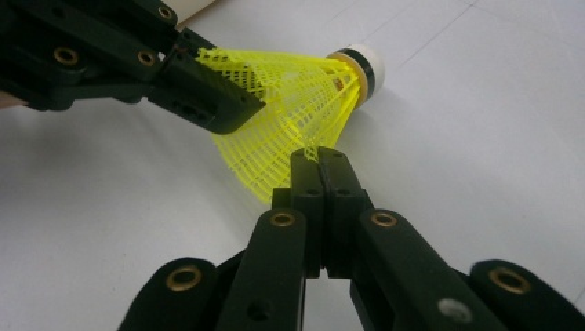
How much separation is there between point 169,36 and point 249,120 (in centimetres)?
4.6

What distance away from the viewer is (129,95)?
98 millimetres

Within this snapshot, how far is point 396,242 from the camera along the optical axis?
0.063 m

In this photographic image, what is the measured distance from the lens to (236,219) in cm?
13.9

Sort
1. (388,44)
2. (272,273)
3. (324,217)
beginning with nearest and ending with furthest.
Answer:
(272,273)
(324,217)
(388,44)

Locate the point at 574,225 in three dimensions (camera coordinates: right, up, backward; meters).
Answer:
(0.113, -0.024, -0.119)

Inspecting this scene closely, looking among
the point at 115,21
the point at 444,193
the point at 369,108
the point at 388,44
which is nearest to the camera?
the point at 115,21

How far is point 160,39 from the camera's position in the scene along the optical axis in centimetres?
11.4

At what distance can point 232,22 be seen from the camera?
0.209 metres

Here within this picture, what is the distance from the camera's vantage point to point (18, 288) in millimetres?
137

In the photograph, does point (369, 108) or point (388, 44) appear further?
point (388, 44)

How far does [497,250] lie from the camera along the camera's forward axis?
118 millimetres

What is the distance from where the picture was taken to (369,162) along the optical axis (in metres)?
0.145

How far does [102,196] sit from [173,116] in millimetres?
57

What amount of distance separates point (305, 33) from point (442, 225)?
14.1 centimetres

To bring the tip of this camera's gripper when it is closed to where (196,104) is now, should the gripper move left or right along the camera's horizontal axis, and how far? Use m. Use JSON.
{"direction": "left", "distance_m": 0.043}

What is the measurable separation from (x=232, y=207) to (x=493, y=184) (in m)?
0.118

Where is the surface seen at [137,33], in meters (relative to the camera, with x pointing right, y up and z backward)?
(-0.058, 0.049, -0.112)

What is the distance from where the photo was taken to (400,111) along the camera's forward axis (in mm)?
156

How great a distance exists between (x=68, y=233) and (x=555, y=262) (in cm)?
21.4

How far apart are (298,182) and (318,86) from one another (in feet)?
0.149

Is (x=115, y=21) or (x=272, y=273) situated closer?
(x=272, y=273)

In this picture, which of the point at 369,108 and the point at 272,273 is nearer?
the point at 272,273

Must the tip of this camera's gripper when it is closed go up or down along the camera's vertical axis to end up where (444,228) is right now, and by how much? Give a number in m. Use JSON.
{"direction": "down", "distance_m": 0.020}

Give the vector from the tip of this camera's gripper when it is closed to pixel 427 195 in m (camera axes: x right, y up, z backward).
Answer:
(0.051, -0.007, -0.021)

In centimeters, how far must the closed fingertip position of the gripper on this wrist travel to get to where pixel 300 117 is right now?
2.5

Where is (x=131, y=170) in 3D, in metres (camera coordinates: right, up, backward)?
(-0.086, -0.003, -0.160)
